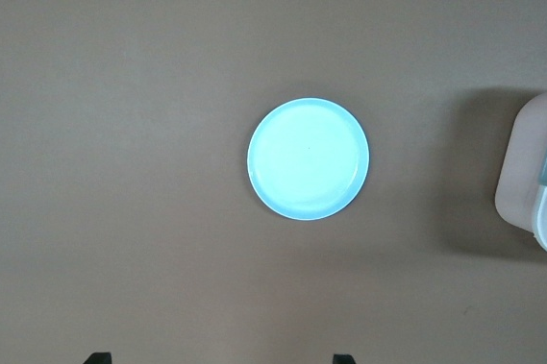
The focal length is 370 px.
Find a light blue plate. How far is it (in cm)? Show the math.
Location: (307, 162)
Endpoints: (247, 158), (368, 158)
Size in pixels = 368 - 247 = 121 px
Physical size ~ 18.5 cm
Depth = focal length * physical size / size in pixels = 370 * 18.5 / 121 = 56.6 cm
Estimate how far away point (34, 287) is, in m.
0.669
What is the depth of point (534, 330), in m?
0.626
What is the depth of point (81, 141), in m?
0.604
